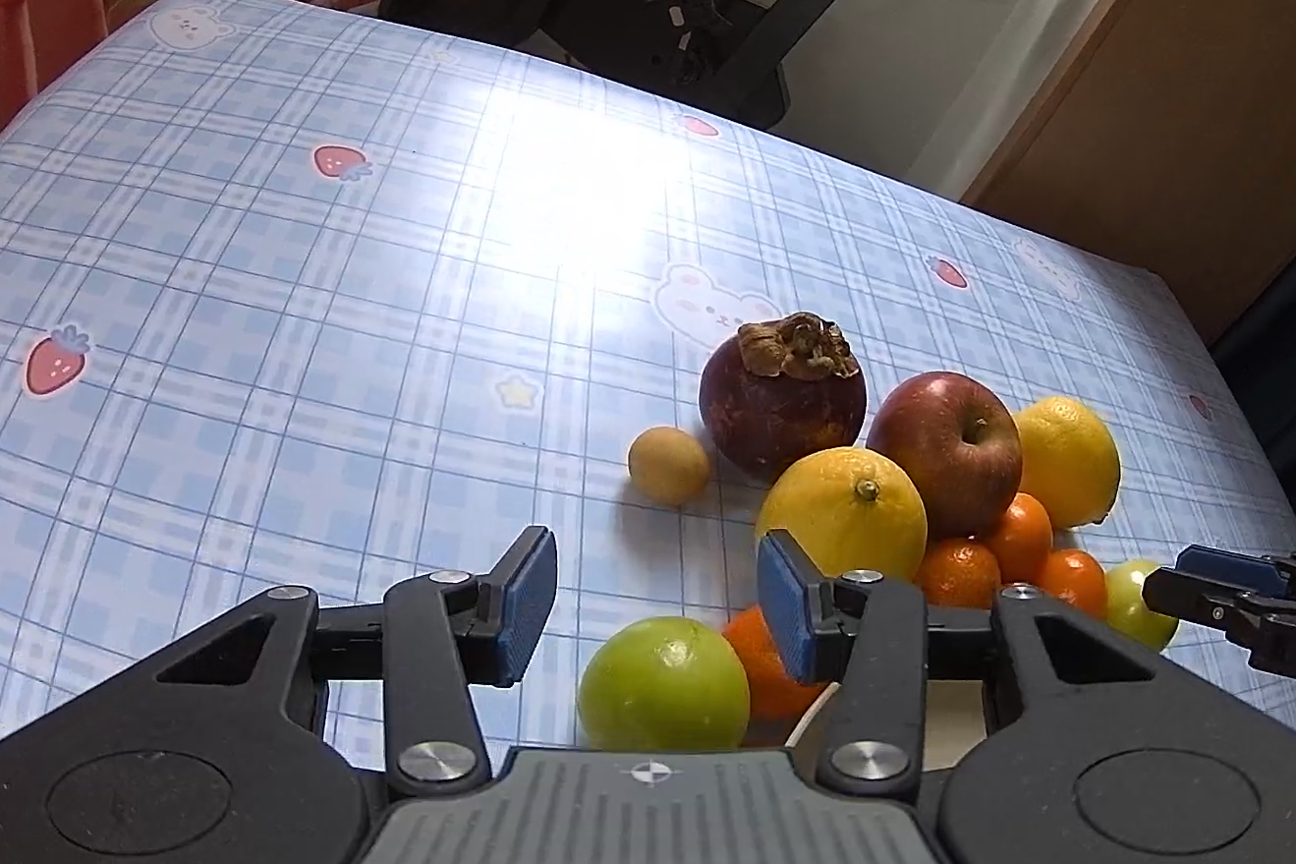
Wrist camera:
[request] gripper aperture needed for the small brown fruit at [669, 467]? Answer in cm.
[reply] 3 centimeters
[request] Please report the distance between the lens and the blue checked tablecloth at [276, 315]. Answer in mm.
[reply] 244 millimeters
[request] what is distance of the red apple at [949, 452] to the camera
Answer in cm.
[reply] 25 centimeters
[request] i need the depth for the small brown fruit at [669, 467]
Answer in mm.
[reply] 242 millimeters
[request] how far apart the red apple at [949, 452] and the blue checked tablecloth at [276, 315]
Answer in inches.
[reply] 10 inches
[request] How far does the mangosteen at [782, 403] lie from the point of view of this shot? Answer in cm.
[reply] 24 centimeters
